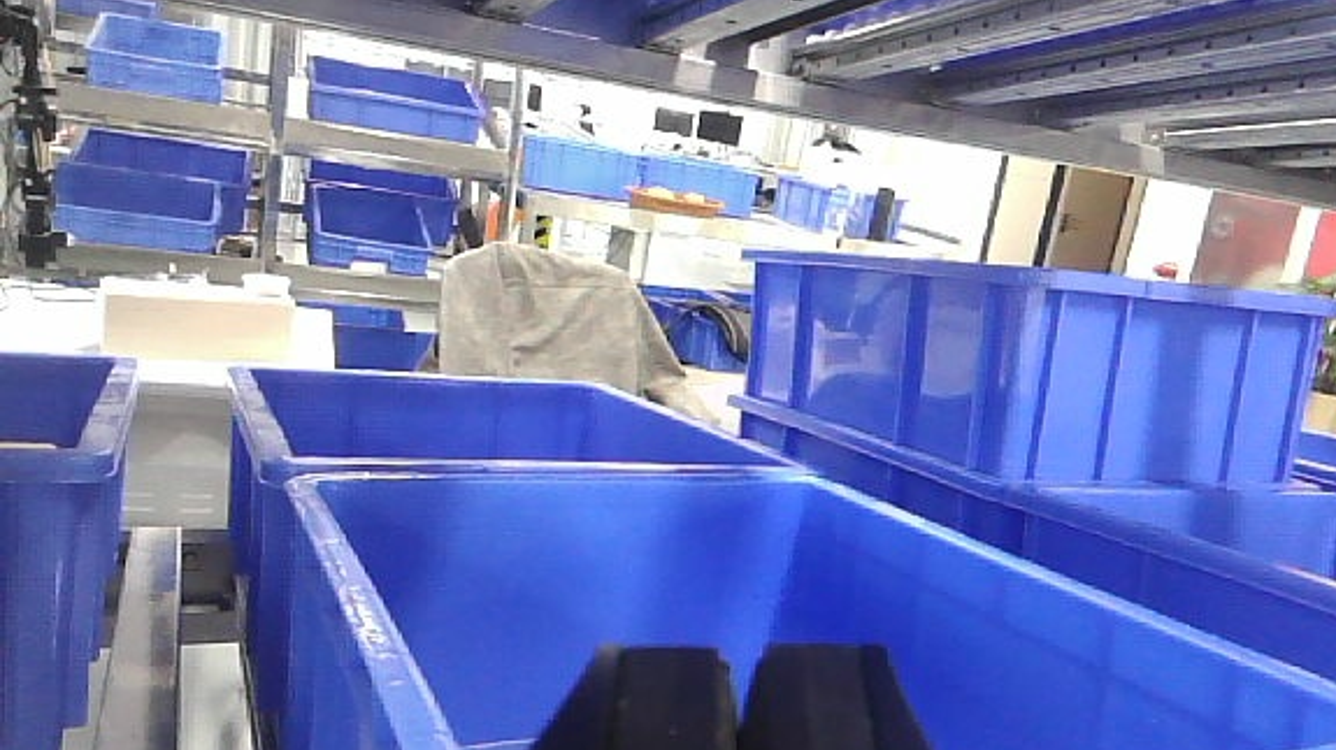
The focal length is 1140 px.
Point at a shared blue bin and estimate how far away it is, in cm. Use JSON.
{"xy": [1051, 375], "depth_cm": 84.3}
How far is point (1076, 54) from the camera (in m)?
1.265
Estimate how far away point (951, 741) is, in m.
0.547
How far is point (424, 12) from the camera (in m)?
1.196
